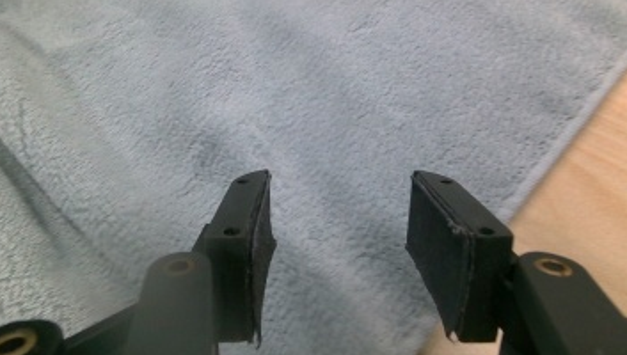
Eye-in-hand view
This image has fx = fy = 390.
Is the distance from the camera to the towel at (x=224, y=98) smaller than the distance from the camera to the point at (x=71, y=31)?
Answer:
Yes.
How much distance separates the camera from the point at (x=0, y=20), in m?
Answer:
Approximately 0.250 m.
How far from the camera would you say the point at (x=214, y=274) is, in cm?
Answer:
Approximately 7.2 cm.
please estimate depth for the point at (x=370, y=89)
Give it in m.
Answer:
Approximately 0.172 m.
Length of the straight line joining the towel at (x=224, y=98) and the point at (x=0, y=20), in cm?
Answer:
Approximately 18.9 cm.
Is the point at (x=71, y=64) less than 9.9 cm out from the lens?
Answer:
No.
